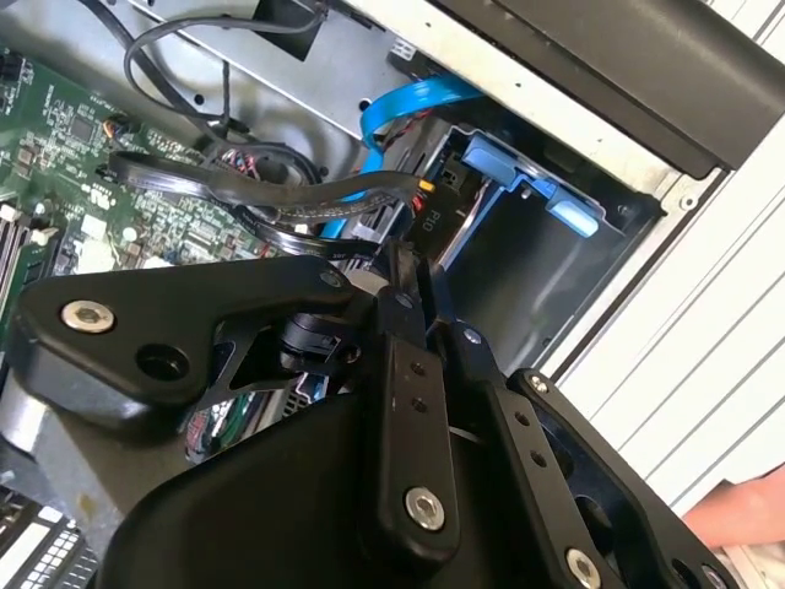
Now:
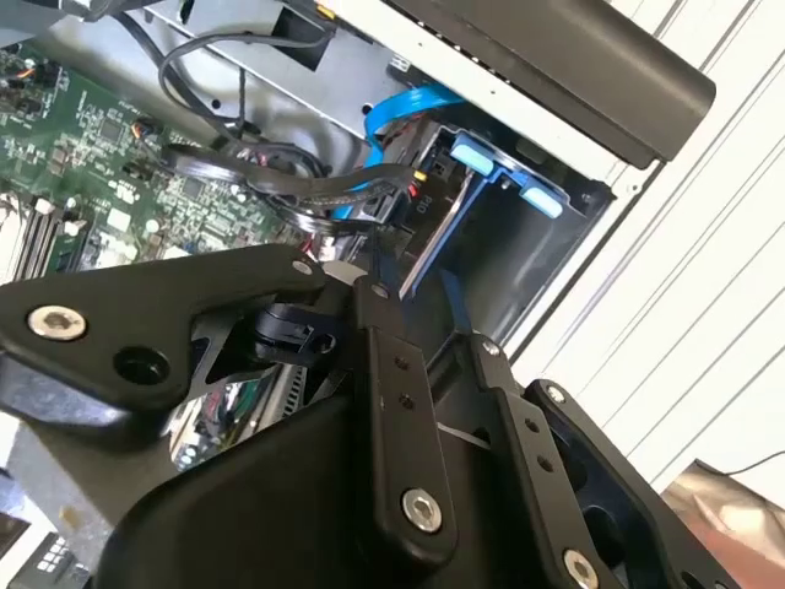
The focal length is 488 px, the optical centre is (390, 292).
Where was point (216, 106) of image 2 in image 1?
[199, 101]
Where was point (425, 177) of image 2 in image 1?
[432, 187]
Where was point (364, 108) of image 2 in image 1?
[362, 104]
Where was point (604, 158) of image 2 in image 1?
[652, 167]
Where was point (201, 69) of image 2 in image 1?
[181, 60]
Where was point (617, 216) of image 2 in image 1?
[667, 235]
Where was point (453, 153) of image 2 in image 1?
[466, 159]
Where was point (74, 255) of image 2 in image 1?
[45, 266]
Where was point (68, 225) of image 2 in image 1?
[35, 233]
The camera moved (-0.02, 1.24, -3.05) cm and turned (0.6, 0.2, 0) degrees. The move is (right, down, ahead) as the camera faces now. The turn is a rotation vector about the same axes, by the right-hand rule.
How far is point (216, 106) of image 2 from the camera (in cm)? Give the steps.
In image 1: (199, 101)
Lens distortion: small
With the camera's turn undone = (199, 101) rotated by (-0.6, -0.2, 0) degrees = (198, 107)
Disparity in x = 198 − 216 = -18 px
Pixels from centre = 198 − 390 = -192 px
Depth = (focal length × move right − pixels from centre × move ahead) ÷ disparity = (488 × (-0.02) − (-192) × (-3.05)) ÷ (-18) = (-9.76 − 585.6) ÷ (-18) = -595.36 ÷ (-18) = 33.1 cm
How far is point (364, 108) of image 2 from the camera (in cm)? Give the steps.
In image 1: (362, 104)
Lens distortion: small
With the camera's turn undone = (362, 104) rotated by (-0.6, -0.2, 0) degrees = (360, 110)
Disparity in x = 360 − 364 = -4 px, too small to triangulate
Depth by eye ≈ 23.4 cm
